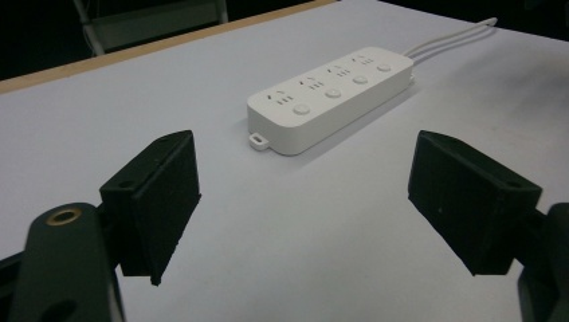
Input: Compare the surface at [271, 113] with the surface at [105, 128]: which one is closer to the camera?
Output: It's the surface at [271, 113].
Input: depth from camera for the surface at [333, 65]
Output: The surface at [333, 65] sits about 329 mm away.
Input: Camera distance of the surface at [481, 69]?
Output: Its depth is about 393 mm.
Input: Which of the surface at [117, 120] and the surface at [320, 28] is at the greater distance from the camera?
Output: It would be the surface at [320, 28].
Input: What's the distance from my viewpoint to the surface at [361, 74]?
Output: I'd say 312 mm.
